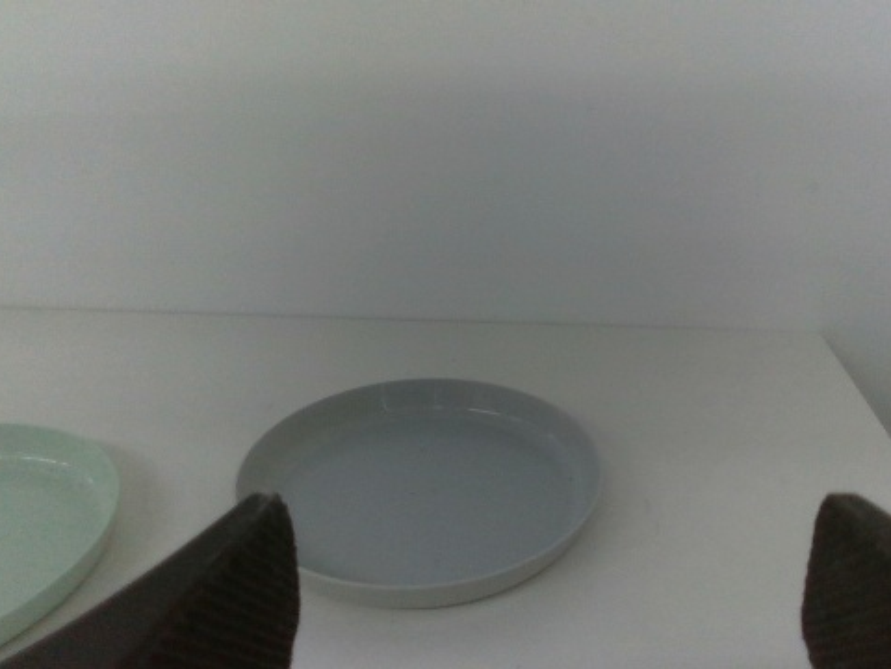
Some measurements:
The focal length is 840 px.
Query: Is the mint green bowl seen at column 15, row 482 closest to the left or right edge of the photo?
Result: Left.
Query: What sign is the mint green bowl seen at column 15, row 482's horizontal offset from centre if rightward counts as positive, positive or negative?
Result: Negative.
